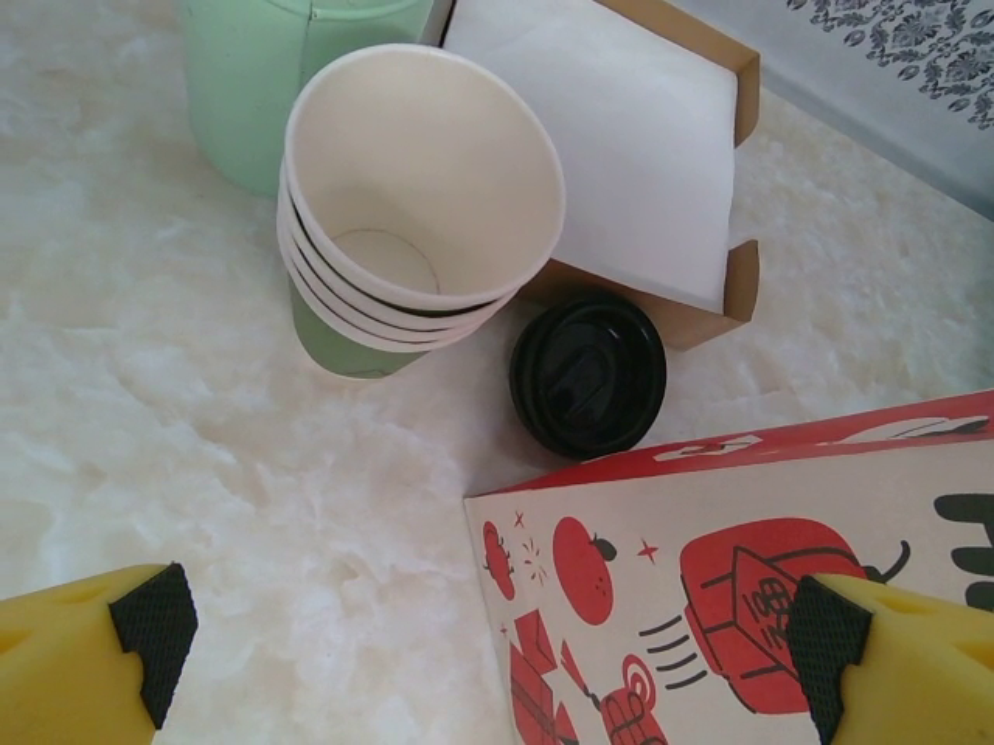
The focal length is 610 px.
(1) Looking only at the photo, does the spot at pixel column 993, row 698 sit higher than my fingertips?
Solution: no
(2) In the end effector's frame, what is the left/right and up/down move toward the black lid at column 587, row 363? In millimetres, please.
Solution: right: 54, down: 73
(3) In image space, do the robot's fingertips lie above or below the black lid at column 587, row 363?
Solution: below
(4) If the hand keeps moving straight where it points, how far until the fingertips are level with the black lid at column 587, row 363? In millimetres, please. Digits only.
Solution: 245
